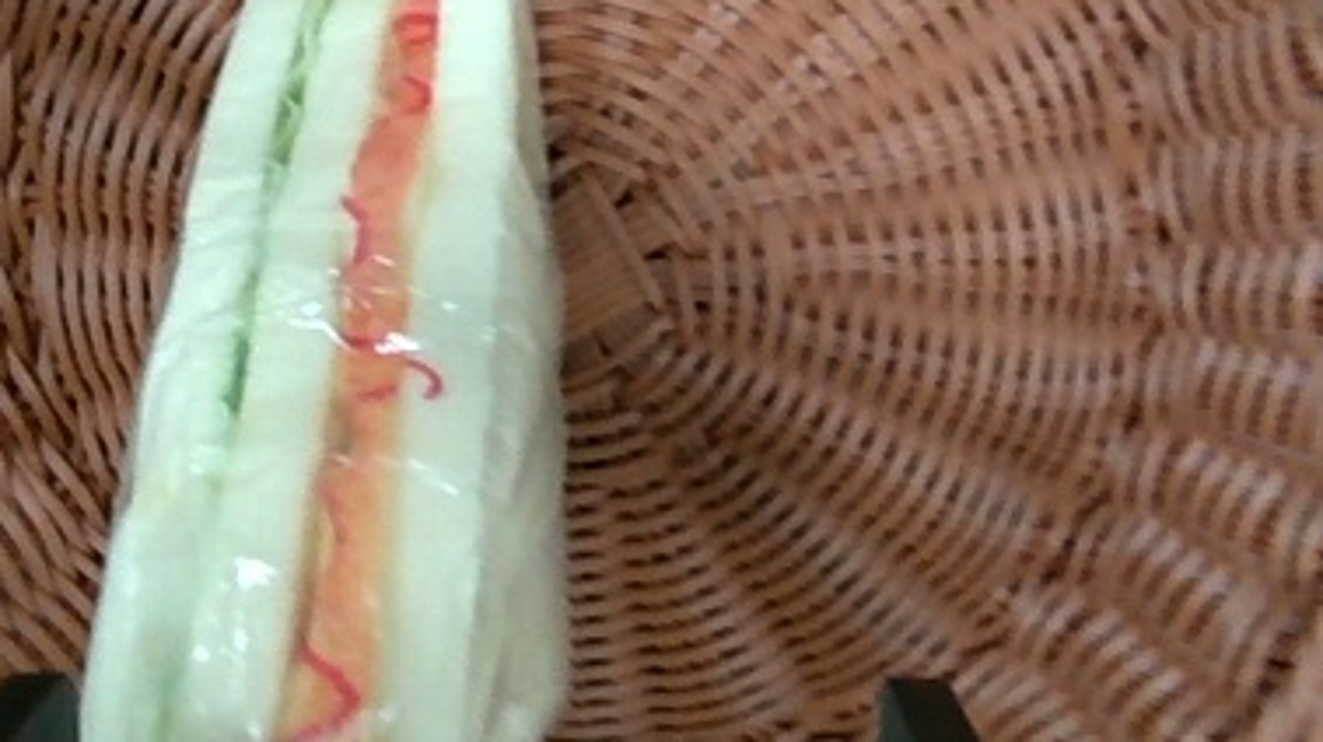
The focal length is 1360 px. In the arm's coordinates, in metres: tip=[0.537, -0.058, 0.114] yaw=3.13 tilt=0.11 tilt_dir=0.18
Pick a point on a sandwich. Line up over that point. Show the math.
Sandwich: pixel (337, 544)
Going straight down, the gripper lands at: (510, 637)
Error right in the image ≈ -0.020 m
Error up in the image ≈ 0.016 m
Image right, in the arm's axes = (cos(yaw), sin(yaw)) = (cos(3.13), sin(3.13)) = (-1.000, 0.012)
Image up, in the arm's axes = (-sin(yaw), cos(yaw)) = (-0.012, -1.000)
Move = error right · image right + error up · image up = -0.020 · (-1.000, 0.012) + 0.016 · (-0.012, -1.000) = (0.020, -0.016) m
New position = tip + move = (0.537, -0.058) + (0.020, -0.016) = (0.557, -0.074) m
Length of the move = √(0.020² + (-0.016)²) = 0.026 m
Lined up before moving (within 0.02 m)? 0.026 ≥ 0.02, so no
